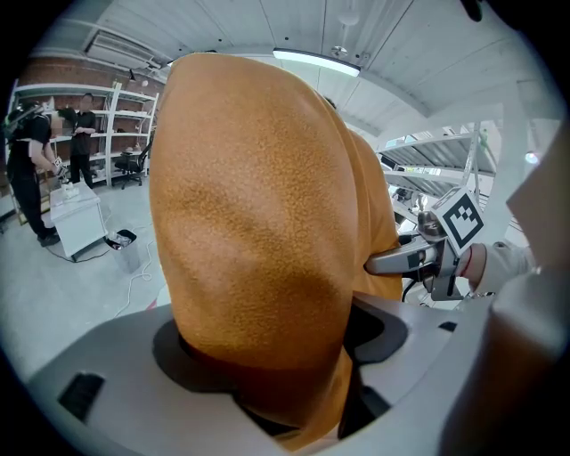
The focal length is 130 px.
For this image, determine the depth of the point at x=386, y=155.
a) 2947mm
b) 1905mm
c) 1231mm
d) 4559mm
b
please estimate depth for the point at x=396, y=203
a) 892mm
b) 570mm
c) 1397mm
c
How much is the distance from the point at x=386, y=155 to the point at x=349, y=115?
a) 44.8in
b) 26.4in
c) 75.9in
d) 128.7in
c
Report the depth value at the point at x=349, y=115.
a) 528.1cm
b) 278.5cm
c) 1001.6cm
b
